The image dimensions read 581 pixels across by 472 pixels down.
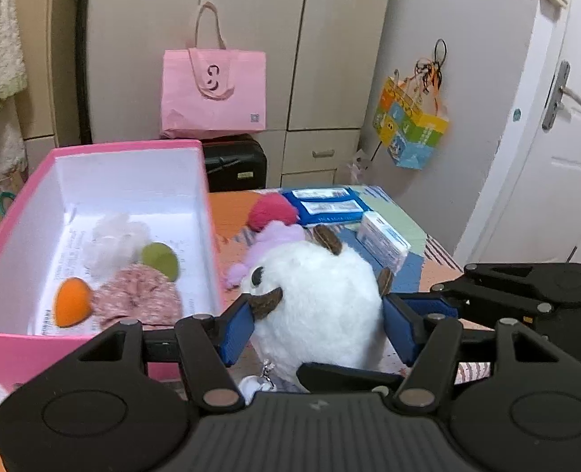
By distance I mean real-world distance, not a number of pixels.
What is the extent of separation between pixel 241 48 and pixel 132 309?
95.7cm

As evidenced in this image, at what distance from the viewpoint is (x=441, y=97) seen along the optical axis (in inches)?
35.49

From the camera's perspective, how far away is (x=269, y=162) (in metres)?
1.273

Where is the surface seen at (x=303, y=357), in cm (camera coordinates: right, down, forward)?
(0.5, 5.3, 13.8)

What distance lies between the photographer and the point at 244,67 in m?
0.913

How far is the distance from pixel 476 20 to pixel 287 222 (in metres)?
0.845

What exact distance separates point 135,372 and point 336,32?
1247mm

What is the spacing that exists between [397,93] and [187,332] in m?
1.056

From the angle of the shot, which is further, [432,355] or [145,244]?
[145,244]

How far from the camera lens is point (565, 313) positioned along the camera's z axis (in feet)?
0.393

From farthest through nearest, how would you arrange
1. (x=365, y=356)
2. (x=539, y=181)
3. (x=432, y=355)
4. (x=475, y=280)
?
(x=539, y=181) > (x=475, y=280) > (x=365, y=356) > (x=432, y=355)

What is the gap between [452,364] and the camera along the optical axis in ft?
0.237

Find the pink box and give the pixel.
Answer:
(205,196)

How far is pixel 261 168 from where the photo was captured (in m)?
1.002

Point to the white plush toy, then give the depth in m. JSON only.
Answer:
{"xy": [313, 301], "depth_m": 0.142}

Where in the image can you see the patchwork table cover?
(411, 233)

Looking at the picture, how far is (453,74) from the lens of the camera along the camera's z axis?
0.839 metres

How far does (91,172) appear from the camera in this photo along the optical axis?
0.375 meters

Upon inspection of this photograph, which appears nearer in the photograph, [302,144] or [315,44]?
[315,44]

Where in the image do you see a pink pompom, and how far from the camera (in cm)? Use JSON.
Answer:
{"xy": [271, 210], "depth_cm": 43.3}

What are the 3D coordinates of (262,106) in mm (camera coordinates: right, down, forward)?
(-90, -392, 958)

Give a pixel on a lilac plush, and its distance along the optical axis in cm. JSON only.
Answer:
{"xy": [275, 235], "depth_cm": 38.4}
